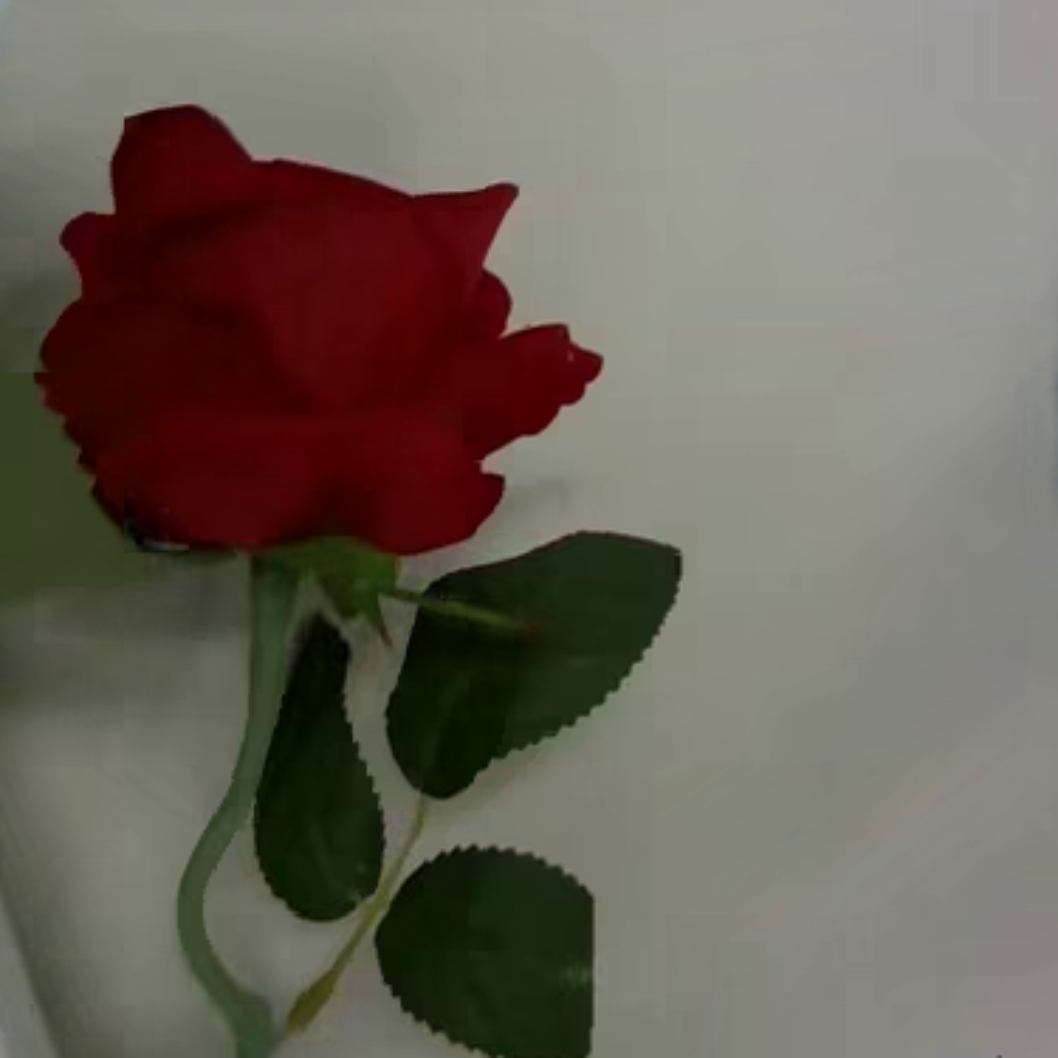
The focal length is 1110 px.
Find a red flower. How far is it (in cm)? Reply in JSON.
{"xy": [221, 342], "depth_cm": 15.3}
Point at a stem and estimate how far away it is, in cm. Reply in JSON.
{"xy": [320, 994], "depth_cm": 21.3}
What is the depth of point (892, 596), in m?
0.277
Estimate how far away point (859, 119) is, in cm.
27.2
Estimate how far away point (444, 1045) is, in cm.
22.9
